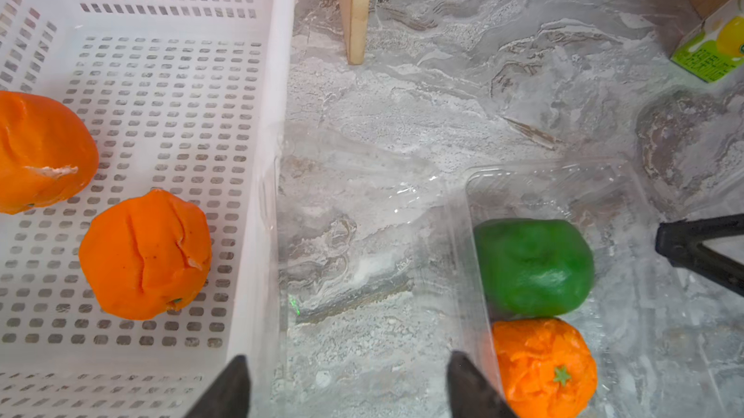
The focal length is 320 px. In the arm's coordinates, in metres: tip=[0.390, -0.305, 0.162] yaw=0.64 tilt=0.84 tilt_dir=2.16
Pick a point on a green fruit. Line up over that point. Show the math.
Green fruit: pixel (537, 268)
Where the gripper would land: (339, 339)
Gap right in the image ≈ 0.118 m
Gap up in the image ≈ 0.039 m
Image right, in the arm's axes = (cos(yaw), sin(yaw)) = (cos(0.64), sin(0.64)) = (0.802, 0.597)
Image up, in the arm's axes = (-sin(yaw), cos(yaw)) = (-0.597, 0.802)
Move = gap right × image right + gap up × image up = 0.118 × (0.802, 0.597) + 0.039 × (-0.597, 0.802) = (0.071, 0.102) m
Goal = tip + move = (0.390, -0.305) + (0.071, 0.102) = (0.461, -0.203) m
Distance to move = √(0.071² + 0.102²) = 0.124 m
Lined up already (within 0.02 m)? 0.124 ≥ 0.02, so no
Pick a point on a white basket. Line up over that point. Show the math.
White basket: pixel (127, 12)
Where the gripper would land: (339, 339)
Gap right in the image ≈ -0.203 m
Gap up in the image ≈ 0.265 m
Image right, in the arm's axes = (cos(yaw), sin(yaw)) = (cos(0.64), sin(0.64)) = (0.802, 0.597)
Image up, in the arm's axes = (-sin(yaw), cos(yaw)) = (-0.597, 0.802)
Move = gap right × image right + gap up × image up = -0.203 × (0.802, 0.597) + 0.265 × (-0.597, 0.802) = (-0.321, 0.091) m
Goal = tip + move = (0.390, -0.305) + (-0.321, 0.091) = (0.069, -0.214) m
Distance to move = √((-0.321)² + 0.091²) = 0.334 m
Lined up already (within 0.02 m)? 0.334 ≥ 0.02, so no
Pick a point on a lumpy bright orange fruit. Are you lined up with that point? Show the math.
Lumpy bright orange fruit: pixel (23, 150)
Where the gripper would land: (339, 339)
Gap right in the image ≈ -0.201 m
Gap up in the image ≈ 0.105 m
Image right, in the arm's axes = (cos(yaw), sin(yaw)) = (cos(0.64), sin(0.64)) = (0.802, 0.597)
Image up, in the arm's axes = (-sin(yaw), cos(yaw)) = (-0.597, 0.802)
Move = gap right × image right + gap up × image up = -0.201 × (0.802, 0.597) + 0.105 × (-0.597, 0.802) = (-0.224, -0.036) m
Goal = tip + move = (0.390, -0.305) + (-0.224, -0.036) = (0.166, -0.341) m
Distance to move = √((-0.224)² + (-0.036)²) = 0.227 m
Lined up (within 0.02 m)? 0.227 ≥ 0.02, so no
